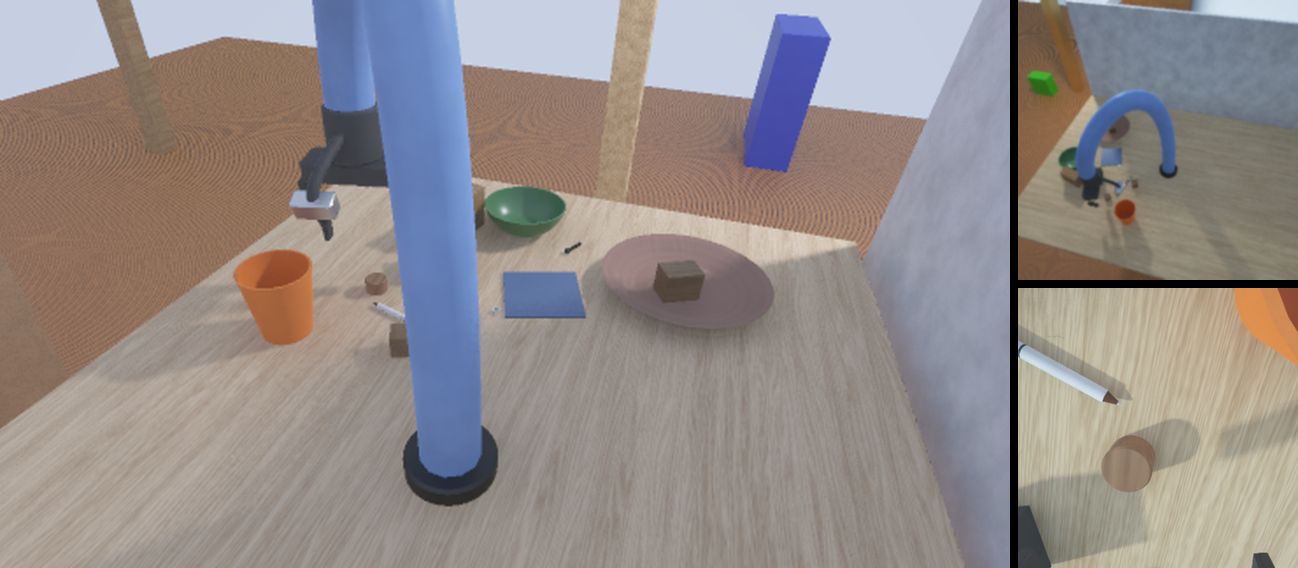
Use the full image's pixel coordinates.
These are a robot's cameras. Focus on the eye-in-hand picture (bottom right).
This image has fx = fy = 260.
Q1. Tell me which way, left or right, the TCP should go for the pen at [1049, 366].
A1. left

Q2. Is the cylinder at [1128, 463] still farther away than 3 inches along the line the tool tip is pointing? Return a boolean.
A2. false

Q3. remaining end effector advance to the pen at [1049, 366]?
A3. 5.7 centimetres

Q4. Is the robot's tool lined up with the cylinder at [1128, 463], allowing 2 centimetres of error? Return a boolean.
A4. false

